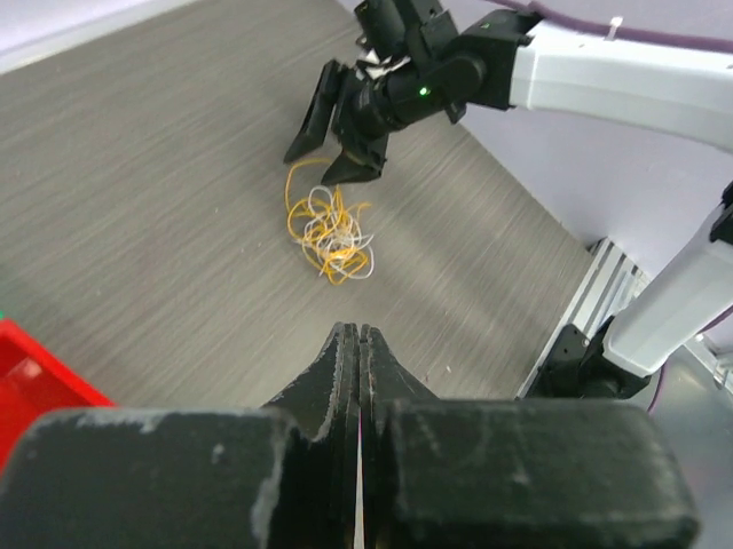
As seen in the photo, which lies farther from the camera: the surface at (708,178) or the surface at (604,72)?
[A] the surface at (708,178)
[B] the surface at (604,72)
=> [A]
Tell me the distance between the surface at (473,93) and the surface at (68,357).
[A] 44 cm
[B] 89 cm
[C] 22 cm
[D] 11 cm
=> [A]
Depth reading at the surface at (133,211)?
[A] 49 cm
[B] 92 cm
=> [A]
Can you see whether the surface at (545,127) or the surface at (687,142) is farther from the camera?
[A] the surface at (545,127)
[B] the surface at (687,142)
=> [A]
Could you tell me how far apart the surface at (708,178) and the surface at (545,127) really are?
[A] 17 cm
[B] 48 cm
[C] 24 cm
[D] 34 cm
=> [C]
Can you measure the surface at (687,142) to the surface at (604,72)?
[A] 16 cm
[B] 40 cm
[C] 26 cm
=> [B]
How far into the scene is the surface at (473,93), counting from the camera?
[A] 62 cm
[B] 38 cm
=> [B]
